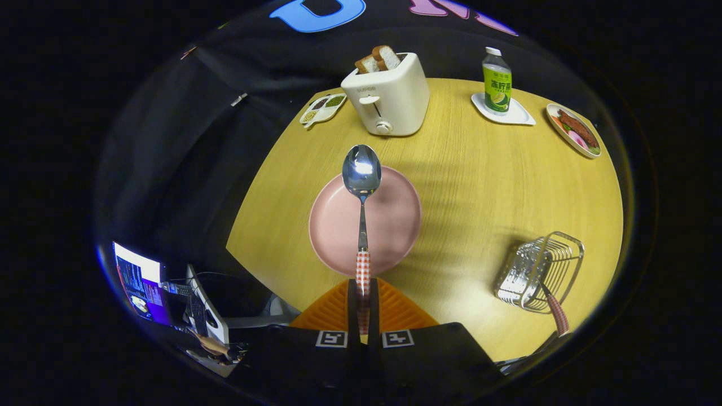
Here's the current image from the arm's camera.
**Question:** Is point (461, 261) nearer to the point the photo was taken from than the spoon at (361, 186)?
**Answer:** No.

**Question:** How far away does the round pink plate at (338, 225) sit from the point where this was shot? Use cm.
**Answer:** About 33.0 cm.

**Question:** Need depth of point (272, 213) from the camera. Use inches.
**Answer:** About 16.8 in.

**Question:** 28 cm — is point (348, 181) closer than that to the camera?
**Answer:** Yes.

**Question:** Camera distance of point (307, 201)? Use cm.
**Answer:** About 39.4 cm.

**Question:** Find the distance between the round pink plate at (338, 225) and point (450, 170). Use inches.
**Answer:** About 9.1 in.

